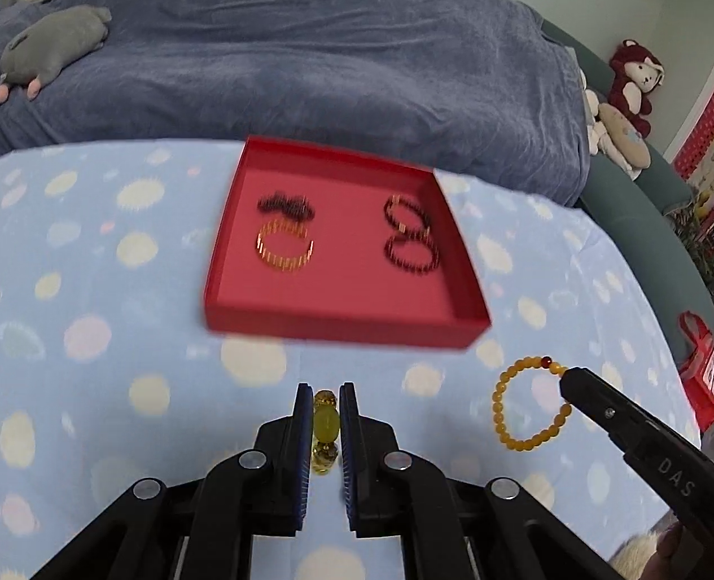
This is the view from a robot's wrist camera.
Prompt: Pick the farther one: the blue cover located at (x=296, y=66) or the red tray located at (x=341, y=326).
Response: The blue cover is the more distant one.

